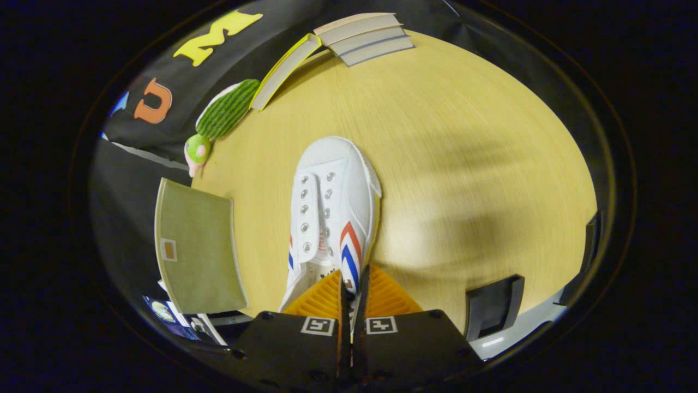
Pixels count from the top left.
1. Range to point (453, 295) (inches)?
I'd say 5.0 inches.
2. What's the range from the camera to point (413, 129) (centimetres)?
About 17.7 centimetres.
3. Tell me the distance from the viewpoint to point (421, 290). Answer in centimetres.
Somewhere near 14.3 centimetres.
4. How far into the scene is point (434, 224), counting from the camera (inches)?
The camera is 6.0 inches from point (434, 224).
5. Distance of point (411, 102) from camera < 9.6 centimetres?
No.
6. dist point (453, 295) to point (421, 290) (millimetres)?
approx 33 millimetres
